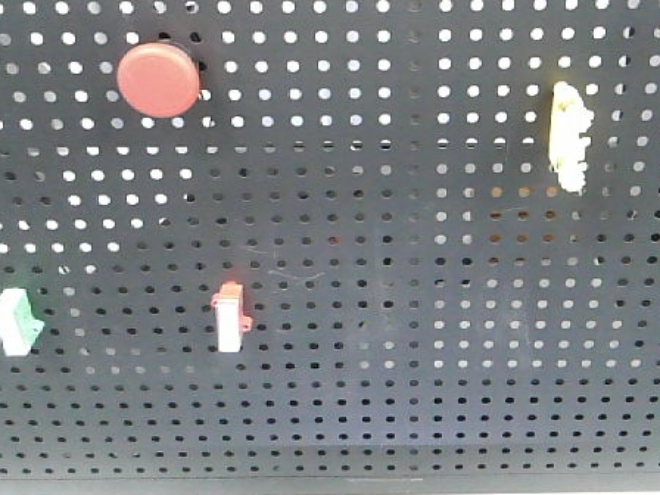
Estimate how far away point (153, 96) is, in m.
0.357
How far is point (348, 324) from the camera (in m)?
0.453
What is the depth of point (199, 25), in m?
0.364
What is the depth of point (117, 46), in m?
0.371
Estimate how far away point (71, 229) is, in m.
0.418
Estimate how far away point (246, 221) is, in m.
0.417
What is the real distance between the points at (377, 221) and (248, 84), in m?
0.109
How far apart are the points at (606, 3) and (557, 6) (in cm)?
2.5
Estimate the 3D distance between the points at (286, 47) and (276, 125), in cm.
4.5
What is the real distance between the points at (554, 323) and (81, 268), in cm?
28.9
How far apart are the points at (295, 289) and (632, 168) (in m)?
0.212
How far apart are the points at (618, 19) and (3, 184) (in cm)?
34.5
